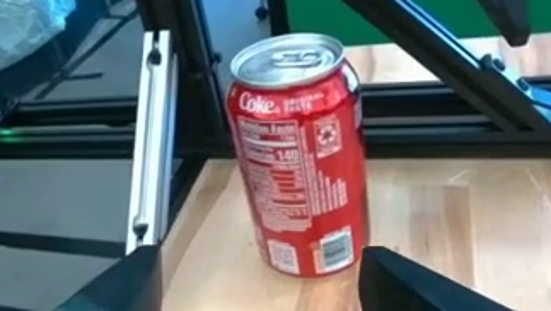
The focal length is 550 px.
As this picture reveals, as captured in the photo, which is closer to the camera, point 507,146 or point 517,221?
point 517,221

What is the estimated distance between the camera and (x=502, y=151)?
0.37m

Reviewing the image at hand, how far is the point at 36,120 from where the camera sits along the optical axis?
0.52 meters

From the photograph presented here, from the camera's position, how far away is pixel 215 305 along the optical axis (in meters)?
0.31

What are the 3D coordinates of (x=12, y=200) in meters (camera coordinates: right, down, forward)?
(-0.949, 0.162, 1.916)

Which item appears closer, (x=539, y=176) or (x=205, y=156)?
(x=539, y=176)

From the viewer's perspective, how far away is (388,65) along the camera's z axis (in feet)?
1.66

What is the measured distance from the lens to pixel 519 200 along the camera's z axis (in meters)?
0.34

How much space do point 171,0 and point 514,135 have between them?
0.24 meters

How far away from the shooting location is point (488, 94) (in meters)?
0.36

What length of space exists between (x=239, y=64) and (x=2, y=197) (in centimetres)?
195.6

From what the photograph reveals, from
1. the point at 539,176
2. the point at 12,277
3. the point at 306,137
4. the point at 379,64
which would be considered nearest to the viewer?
the point at 306,137

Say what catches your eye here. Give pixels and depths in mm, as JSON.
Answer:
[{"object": "red cola can", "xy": [301, 158], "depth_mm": 260}, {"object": "rail", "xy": [149, 134], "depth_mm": 366}]

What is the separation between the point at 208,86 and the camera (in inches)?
15.45

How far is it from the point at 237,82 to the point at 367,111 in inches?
7.26

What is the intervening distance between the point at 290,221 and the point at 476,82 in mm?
158

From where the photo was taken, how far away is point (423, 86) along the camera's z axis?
43.2cm

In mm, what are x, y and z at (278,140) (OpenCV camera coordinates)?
(1, -6, 255)
